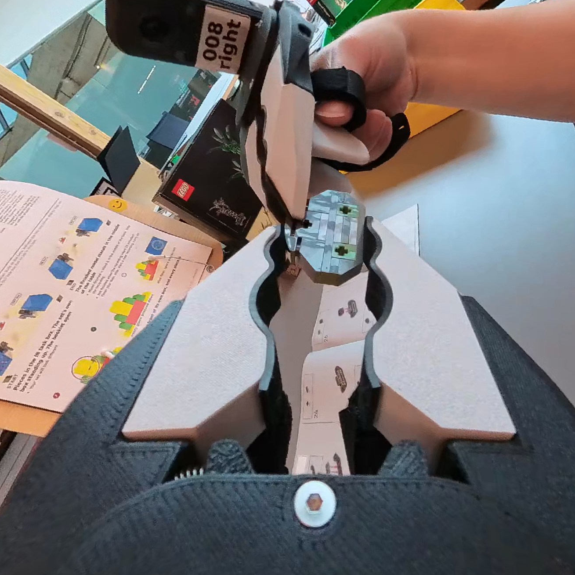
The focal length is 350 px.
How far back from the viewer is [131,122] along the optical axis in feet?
15.48

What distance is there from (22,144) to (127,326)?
191.05 inches

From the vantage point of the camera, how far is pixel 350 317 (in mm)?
479

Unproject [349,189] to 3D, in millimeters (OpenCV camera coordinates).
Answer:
(42, -64, 218)

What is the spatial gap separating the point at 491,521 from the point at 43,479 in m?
0.07

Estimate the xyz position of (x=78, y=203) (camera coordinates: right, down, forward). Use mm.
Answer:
(-311, -133, 568)

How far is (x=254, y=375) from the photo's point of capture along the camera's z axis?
0.08m

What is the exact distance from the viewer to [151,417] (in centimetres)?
7.2

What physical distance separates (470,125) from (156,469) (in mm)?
560

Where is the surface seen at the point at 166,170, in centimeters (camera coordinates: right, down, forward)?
(-74.2, -76.1, 228.4)

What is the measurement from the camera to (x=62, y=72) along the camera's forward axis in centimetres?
445.4

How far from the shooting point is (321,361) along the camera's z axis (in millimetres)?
475

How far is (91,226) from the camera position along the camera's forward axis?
1.845ft

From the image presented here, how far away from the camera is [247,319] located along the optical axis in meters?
0.09

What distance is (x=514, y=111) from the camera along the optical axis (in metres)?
0.27
